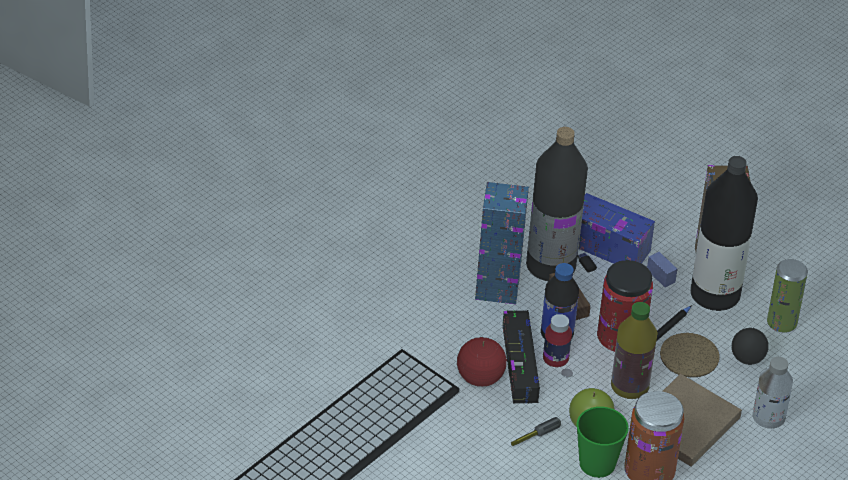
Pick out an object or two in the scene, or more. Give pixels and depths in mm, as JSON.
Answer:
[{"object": "box", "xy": [520, 357], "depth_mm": 4866}, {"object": "block", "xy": [662, 269], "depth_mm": 5037}]

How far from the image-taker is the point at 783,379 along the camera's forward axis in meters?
4.764

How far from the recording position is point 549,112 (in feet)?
17.604

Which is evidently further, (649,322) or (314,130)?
(314,130)

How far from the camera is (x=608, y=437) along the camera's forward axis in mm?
4750

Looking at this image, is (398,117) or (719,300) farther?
(398,117)

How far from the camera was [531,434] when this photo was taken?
477.8cm

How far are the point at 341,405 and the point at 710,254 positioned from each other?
685 millimetres

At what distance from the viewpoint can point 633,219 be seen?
5.063 m

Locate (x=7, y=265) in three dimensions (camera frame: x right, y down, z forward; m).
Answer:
(-0.719, 0.044, 5.017)

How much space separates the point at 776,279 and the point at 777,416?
0.822ft

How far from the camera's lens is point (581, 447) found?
4.698 metres

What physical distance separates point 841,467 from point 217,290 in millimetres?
1103

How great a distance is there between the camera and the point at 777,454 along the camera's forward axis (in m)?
4.790

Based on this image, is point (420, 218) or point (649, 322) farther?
point (420, 218)

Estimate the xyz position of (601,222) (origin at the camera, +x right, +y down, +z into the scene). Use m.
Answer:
(0.309, -0.030, 5.054)

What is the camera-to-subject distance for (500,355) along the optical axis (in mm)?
4830

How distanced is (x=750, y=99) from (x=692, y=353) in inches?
26.70
